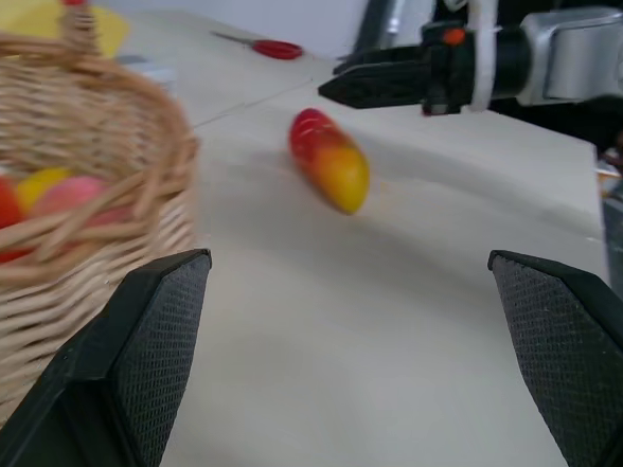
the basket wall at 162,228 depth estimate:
15.5 cm
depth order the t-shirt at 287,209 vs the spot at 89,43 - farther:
t-shirt not found
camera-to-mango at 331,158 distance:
32.4 cm
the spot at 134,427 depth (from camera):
6.3 cm
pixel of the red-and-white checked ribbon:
not in view
